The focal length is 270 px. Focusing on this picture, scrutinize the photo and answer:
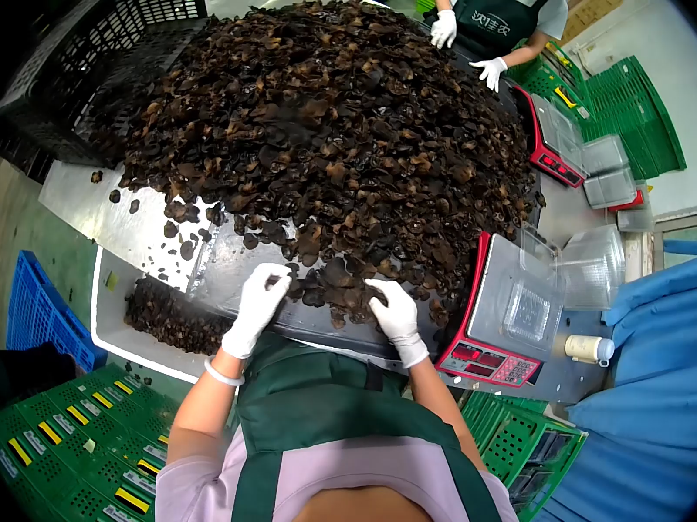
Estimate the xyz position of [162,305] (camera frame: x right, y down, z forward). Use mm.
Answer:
(-709, 165, 830)

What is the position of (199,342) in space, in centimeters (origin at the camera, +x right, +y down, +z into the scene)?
(-55.2, 29.7, 84.8)

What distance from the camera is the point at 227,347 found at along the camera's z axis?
14.25 inches

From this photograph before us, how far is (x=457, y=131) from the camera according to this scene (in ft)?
1.660

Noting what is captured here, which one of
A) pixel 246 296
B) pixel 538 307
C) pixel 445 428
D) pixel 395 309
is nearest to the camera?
pixel 445 428

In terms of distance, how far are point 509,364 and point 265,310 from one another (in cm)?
54.8

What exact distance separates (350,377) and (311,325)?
0.154 metres

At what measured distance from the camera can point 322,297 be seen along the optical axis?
0.503m

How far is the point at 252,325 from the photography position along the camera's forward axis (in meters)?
0.381

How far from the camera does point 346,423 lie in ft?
0.701

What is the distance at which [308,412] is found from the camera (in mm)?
227

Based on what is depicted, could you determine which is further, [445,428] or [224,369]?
[224,369]

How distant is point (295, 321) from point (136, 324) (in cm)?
83.0

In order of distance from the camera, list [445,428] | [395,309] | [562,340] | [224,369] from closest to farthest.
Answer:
[445,428], [224,369], [395,309], [562,340]

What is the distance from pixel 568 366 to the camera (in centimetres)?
64.8

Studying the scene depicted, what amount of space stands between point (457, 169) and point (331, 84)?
313 millimetres

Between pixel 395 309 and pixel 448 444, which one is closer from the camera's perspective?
pixel 448 444

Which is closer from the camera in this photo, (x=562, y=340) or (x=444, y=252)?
(x=444, y=252)

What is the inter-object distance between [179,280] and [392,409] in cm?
46.1

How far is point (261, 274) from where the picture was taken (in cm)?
41.7

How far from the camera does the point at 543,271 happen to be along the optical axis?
1.663 ft

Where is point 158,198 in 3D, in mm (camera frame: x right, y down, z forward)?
(-412, -138, 463)

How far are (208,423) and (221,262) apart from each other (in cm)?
30.0
